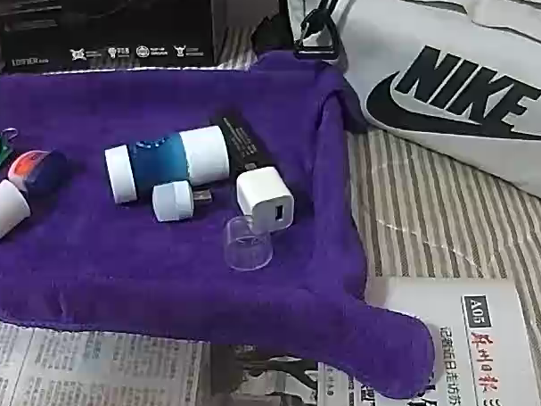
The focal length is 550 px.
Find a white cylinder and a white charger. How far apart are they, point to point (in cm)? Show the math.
White cylinder: pixel (1, 211), depth ≈ 30.8 cm
White charger: pixel (264, 206), depth ≈ 31.0 cm
Offset in the image plane ≈ 16.5 cm
Depth offset = 31.0 - 30.8 = 0.2 cm
Distance = sqrt(offset in the image plane^2 + depth offset^2) = sqrt(16.5^2 + 0.2^2) = 16.5 cm
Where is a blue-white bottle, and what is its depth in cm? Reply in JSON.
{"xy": [165, 162], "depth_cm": 32.3}
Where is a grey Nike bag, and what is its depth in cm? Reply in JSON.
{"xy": [522, 49], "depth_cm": 29.3}
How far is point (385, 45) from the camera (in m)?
0.332
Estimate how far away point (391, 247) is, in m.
0.328
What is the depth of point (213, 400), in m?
0.263
